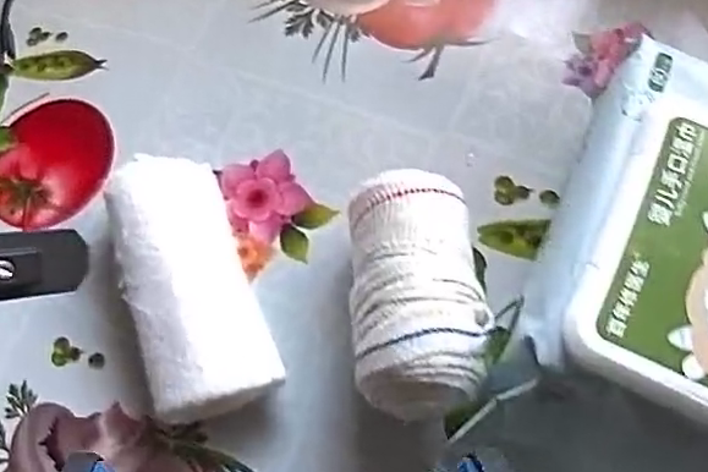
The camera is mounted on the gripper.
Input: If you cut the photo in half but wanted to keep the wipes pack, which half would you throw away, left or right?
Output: Left
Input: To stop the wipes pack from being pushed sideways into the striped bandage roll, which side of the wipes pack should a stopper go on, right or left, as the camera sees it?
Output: Left
